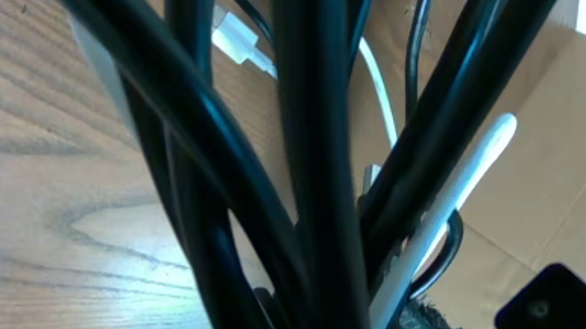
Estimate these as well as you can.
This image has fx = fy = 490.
<question>I'd like to know the distance between point x=557, y=112 and point x=565, y=20.
a: 6.4 inches b: 11.5 inches</question>
<answer>a</answer>
<question>I'd like to know the distance between point x=90, y=156 and point x=55, y=225.
a: 1.9 inches b: 9.0 inches c: 19.8 inches d: 4.1 inches</question>
<answer>a</answer>
<question>I'd like to know the distance between point x=44, y=111 and point x=400, y=23.
a: 11.8 inches b: 3.5 inches c: 5.2 inches d: 7.9 inches</question>
<answer>a</answer>
